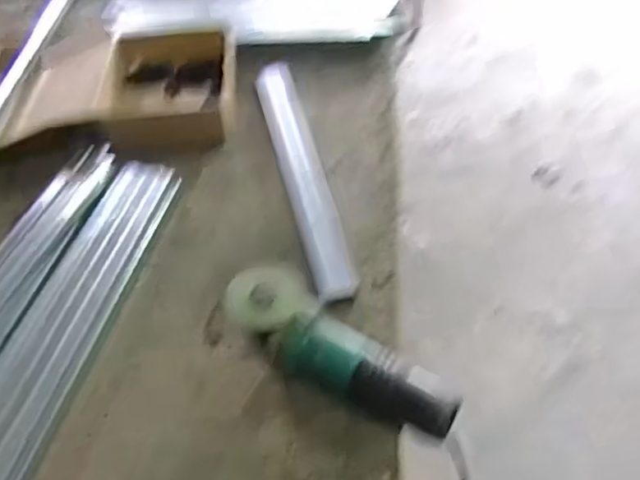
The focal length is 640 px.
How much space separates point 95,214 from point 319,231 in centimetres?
31.2

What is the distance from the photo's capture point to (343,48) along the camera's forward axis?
48.03 inches

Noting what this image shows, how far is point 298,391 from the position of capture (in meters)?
0.69

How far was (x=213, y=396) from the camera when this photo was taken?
72.2cm

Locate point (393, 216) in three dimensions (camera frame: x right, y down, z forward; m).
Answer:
(0.100, -0.032, 0.881)

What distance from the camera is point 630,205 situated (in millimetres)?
1855

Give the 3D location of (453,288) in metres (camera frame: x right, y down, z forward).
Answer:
(0.360, 0.132, 1.740)

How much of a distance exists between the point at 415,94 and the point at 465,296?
34.13 inches

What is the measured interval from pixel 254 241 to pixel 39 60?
61.4 cm

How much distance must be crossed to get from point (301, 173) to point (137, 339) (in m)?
0.34

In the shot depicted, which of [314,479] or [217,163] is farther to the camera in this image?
[217,163]

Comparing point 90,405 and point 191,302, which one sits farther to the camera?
point 191,302

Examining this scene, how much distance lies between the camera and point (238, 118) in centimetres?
105.2

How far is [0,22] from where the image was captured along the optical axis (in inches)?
53.62

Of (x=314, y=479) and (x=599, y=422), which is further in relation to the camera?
(x=599, y=422)

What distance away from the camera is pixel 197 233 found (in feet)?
2.89

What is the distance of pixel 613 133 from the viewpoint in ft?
6.70

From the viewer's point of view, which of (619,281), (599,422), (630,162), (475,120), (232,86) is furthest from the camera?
(475,120)

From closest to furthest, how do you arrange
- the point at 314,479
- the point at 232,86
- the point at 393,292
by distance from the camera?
the point at 314,479, the point at 393,292, the point at 232,86

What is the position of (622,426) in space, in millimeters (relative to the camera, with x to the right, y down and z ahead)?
(706, 434, 1502)

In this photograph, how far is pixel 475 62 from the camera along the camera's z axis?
244.9 centimetres

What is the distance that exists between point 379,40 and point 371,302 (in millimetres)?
620

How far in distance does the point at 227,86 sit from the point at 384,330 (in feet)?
1.76
